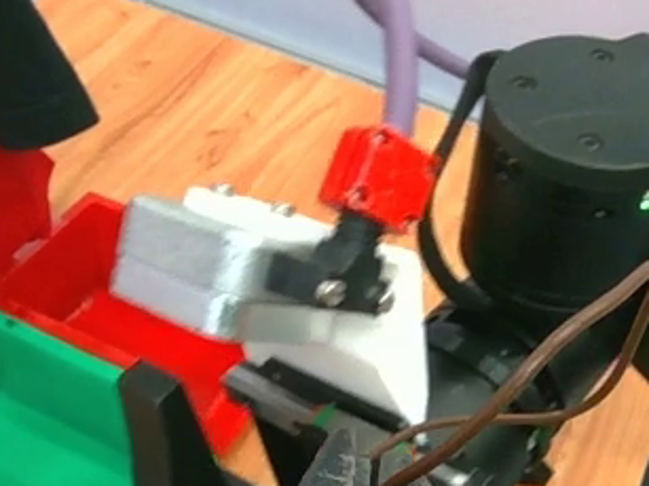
Question: For this image, is the surface at (x=609, y=432) less than 40 cm away from the camera?
1) Yes 2) No
Answer: 2

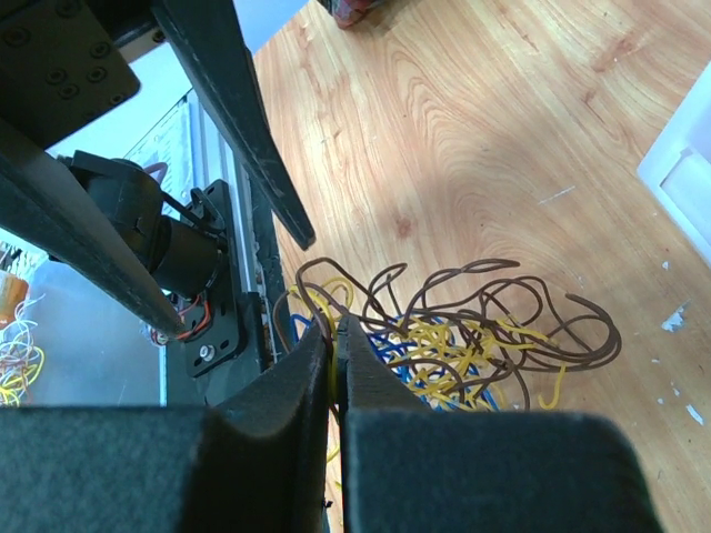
Question: For this image, is the surface at (x=43, y=298) less than 100 cm away from the camera?
1) No 2) Yes
Answer: 2

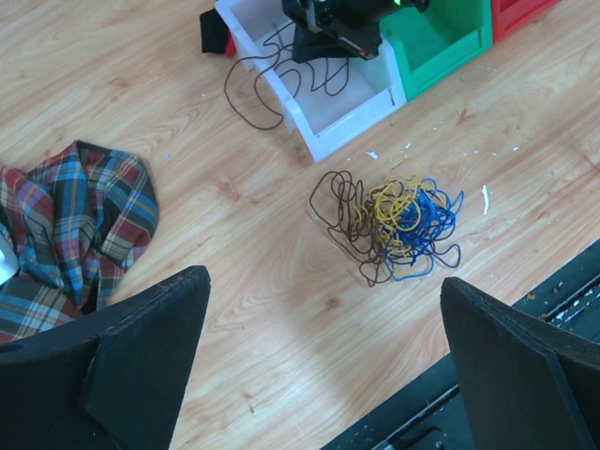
Question: For this image, is the surface at (x=128, y=307) less than 6 cm away from the camera?
1) Yes 2) No
Answer: 2

